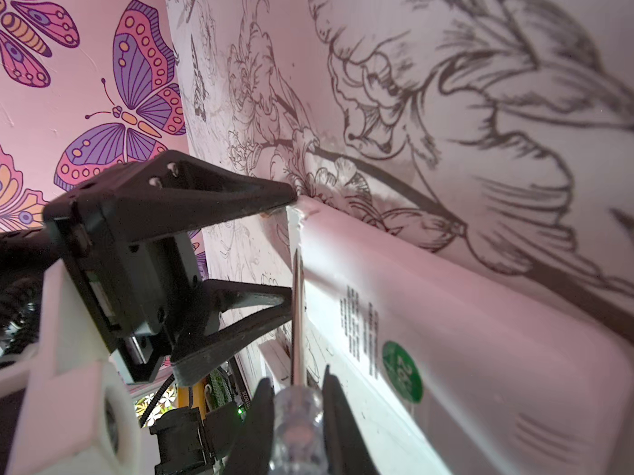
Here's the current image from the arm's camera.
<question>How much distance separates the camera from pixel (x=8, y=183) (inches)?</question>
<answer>17 in</answer>
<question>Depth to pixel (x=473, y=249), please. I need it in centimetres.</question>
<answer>8 cm</answer>
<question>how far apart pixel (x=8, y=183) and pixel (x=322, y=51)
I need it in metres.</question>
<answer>0.56 m</answer>
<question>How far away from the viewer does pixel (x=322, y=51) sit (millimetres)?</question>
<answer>115 mm</answer>
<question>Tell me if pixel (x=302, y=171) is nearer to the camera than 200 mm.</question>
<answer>Yes</answer>
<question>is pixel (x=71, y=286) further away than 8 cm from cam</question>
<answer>Yes</answer>
